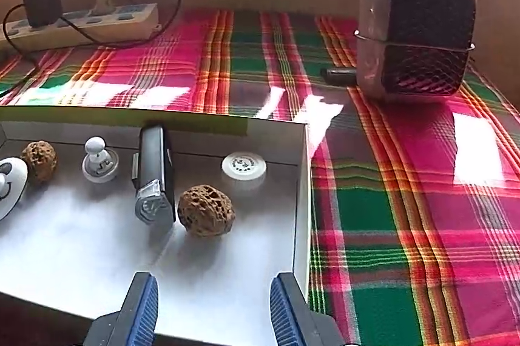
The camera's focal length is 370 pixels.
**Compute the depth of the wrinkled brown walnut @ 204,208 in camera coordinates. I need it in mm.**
190

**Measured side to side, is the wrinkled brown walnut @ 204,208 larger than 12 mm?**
Yes

